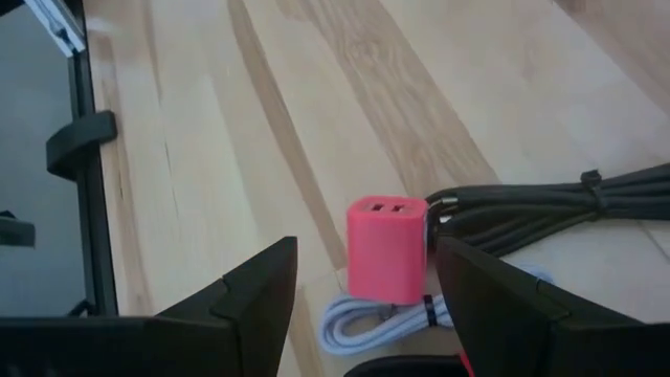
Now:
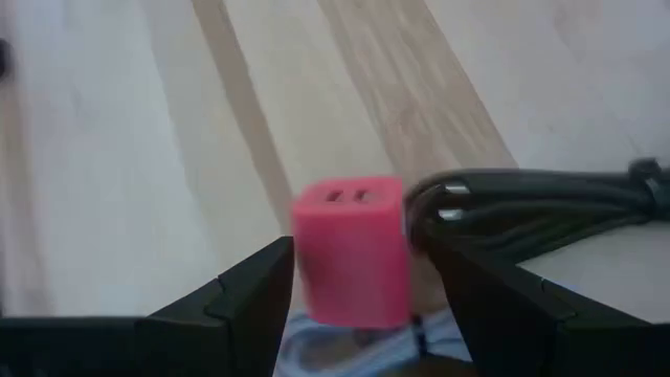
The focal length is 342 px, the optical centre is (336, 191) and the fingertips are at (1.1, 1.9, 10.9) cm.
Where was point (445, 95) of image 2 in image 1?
[441, 131]
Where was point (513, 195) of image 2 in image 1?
[491, 201]
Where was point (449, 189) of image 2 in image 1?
[445, 201]
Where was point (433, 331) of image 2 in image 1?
[439, 306]
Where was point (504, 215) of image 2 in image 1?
[486, 217]
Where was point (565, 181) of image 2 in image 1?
[532, 190]
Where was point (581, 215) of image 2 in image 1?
[546, 214]
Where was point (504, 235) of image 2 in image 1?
[488, 231]
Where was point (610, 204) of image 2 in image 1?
[567, 206]
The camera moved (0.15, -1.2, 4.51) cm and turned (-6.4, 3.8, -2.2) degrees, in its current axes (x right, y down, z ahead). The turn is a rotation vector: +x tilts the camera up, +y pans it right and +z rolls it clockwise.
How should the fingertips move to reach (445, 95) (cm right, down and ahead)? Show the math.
Match in image 1: (441, 131)
Lens distortion: small
Corrected for the turn = (441, 131) rotated by (6.4, -3.8, 2.2) degrees = (422, 96)
Disparity in x = 422 - 445 = -23 px
Pixels from centre = 422 - 336 = 86 px
Depth = (focal length * move right - pixels from centre * move ahead) / disparity = (342 * 0.15 - 86 * 4.51) / (-23) = (51.3 - 387.86) / (-23) = -336.56 / (-23) = 14.6 cm
Right of the camera = (x - centre x) * depth / focal length = (445 - 336) * 14.6 / 342 = 4.7 cm
Down from the camera = (y - centre y) * depth / focal length = (95 - 191) * 14.6 / 342 = -4.1 cm
Offset = (right, down, depth) - fingertips = (4.7, -4.1, 14.6) - (1.1, 1.9, 10.9) = (3.6, -6.0, 3.7) cm
Between the fingers? no
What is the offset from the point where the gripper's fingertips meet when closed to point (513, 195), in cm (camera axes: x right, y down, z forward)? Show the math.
Match in image 1: (491, 201)
Lens distortion: small
Corrected for the turn = (491, 201) rotated by (6.4, -3.8, 2.2) degrees = (465, 168)
Disparity in x = 465 - 513 = -48 px
Pixels from centre = 465 - 336 = 129 px
Depth = (focal length * move right - pixels from centre * move ahead) / disparity = (342 * 0.15 - 129 * 4.51) / (-48) = (51.3 - 581.79) / (-48) = -530.49 / (-48) = 11.1 cm
Right of the camera = (x - centre x) * depth / focal length = (513 - 336) * 11.1 / 342 = 5.7 cm
Down from the camera = (y - centre y) * depth / focal length = (195 - 191) * 11.1 / 342 = 0.1 cm
Offset = (right, down, depth) - fingertips = (5.7, 0.1, 11.1) - (1.1, 1.9, 10.9) = (4.6, -1.8, 0.2) cm
Between the fingers? maybe
